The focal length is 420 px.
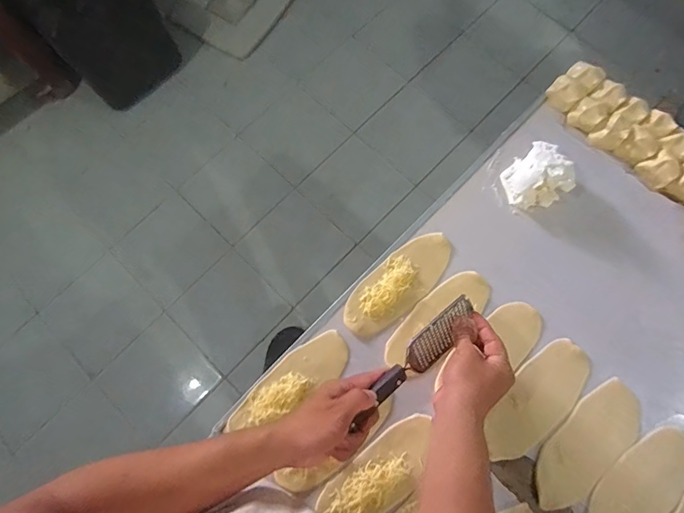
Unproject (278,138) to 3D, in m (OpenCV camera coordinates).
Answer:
(-0.236, -0.441, 1.579)

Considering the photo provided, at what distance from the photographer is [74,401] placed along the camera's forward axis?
1.34 meters

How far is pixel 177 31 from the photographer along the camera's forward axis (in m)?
1.64

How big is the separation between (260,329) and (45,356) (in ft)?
2.44

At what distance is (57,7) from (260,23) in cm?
70.8

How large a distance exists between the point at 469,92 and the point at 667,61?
735mm

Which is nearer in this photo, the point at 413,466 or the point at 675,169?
the point at 413,466

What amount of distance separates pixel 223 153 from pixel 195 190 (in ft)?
0.58

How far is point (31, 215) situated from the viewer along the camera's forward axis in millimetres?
1558

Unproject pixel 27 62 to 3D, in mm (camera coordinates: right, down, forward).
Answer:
(-1140, -702, 1532)

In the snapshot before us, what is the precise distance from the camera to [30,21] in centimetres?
147.1

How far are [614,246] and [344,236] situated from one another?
94.2 centimetres

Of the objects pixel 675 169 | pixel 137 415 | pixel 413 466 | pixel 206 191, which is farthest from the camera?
pixel 206 191

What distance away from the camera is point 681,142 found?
2.046ft

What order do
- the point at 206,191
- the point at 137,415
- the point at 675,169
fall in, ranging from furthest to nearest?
the point at 206,191
the point at 137,415
the point at 675,169

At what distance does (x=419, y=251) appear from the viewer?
24.11 inches

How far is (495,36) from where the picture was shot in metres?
1.68

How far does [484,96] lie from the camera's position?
5.371ft

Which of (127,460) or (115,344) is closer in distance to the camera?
(127,460)

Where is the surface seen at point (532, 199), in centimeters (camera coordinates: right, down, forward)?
(28.0, -8.4, 62.0)

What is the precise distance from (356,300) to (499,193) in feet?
0.90

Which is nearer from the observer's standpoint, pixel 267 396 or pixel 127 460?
pixel 127 460

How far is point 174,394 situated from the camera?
1.35 metres
